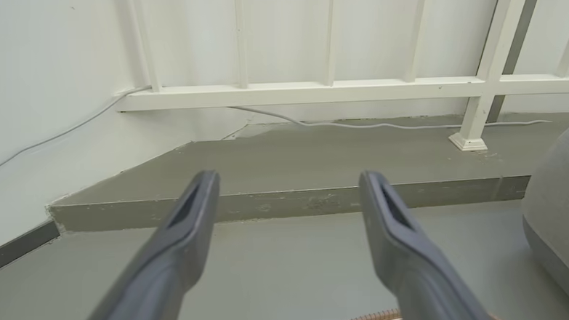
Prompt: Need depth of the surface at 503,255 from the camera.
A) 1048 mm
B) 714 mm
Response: B) 714 mm

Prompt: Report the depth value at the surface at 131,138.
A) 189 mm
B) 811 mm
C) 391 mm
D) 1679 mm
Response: B) 811 mm

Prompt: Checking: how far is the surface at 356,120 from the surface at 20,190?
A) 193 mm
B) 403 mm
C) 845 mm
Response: C) 845 mm

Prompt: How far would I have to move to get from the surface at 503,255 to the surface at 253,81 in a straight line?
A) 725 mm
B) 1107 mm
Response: A) 725 mm

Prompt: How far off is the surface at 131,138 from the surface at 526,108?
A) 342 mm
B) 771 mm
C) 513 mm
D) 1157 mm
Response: D) 1157 mm

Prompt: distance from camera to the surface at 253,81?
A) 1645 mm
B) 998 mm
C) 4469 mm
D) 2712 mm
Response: B) 998 mm

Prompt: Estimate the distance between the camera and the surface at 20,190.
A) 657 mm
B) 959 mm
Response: A) 657 mm

